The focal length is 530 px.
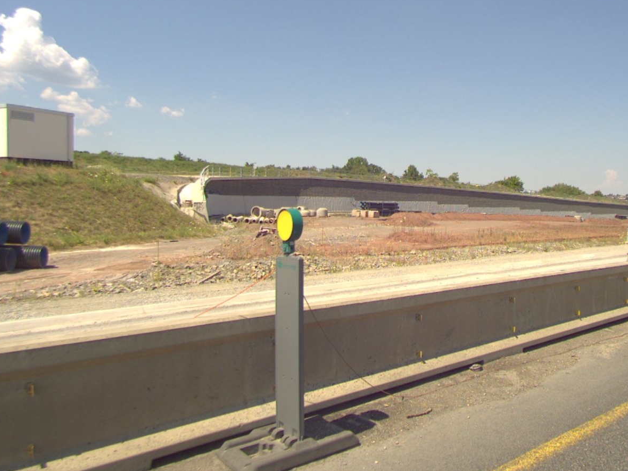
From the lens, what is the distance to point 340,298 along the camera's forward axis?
946cm

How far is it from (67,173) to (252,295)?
78.9ft

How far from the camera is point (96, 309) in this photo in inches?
329

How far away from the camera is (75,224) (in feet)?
84.3

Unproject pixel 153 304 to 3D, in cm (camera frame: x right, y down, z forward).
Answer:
(-258, 106, 891)

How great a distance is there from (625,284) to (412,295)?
3642 millimetres

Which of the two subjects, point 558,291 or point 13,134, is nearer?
point 558,291

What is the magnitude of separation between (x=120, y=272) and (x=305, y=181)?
56.4m

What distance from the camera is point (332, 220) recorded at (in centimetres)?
5426

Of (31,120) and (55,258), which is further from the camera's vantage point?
(31,120)

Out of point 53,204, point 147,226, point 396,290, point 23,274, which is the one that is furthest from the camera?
point 147,226

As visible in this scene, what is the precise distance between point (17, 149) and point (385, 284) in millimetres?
27144

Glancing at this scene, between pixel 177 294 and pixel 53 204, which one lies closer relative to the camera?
pixel 177 294

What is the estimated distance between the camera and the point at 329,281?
1158 cm

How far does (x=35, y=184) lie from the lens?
26562 millimetres

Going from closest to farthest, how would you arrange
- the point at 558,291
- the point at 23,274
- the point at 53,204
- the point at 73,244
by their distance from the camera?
the point at 558,291, the point at 23,274, the point at 73,244, the point at 53,204

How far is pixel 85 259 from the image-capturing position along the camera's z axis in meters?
19.0

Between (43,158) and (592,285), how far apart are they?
32351mm

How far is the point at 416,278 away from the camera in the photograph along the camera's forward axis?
1281 cm

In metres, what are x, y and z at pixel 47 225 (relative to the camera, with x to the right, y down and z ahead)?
(-11.67, -0.44, 24.43)

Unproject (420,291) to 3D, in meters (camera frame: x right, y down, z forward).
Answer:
(2.09, 1.05, 10.23)

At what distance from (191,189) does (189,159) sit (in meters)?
30.2

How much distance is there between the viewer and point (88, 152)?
61282mm
